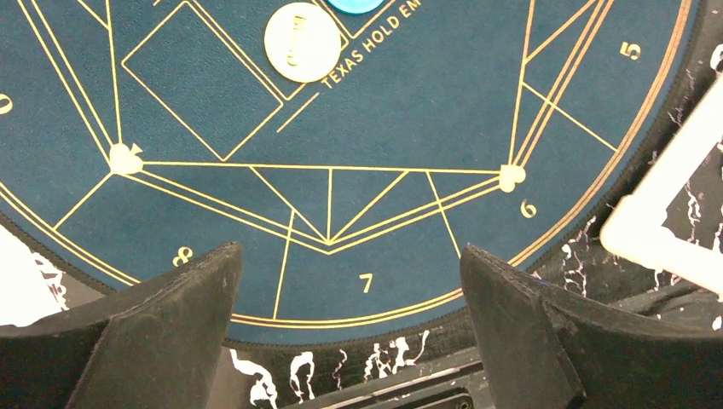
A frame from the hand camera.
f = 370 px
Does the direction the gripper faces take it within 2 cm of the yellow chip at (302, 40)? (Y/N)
N

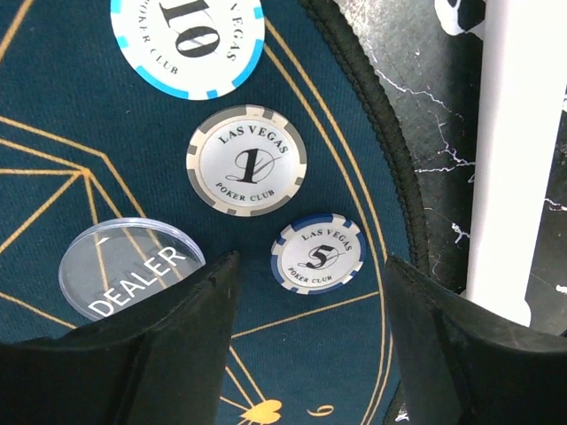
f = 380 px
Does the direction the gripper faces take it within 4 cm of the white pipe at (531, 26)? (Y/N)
N

